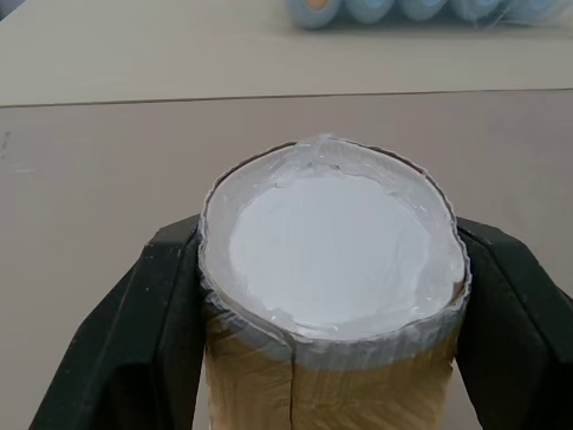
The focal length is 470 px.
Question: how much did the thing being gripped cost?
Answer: i can't tell its price from a photo.

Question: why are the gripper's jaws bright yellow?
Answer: they aren't yellow, they look black or very dark.

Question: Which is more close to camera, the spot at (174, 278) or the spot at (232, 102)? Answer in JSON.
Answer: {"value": "spot at (174, 278)"}

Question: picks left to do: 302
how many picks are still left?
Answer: 302 picks

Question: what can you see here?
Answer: a brown, ridged cylinder with a white top held between two dark gripper jaws, a pale surface, and a row of light blue rounded things at the back.

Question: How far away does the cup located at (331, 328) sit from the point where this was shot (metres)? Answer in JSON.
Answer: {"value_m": 0.070}

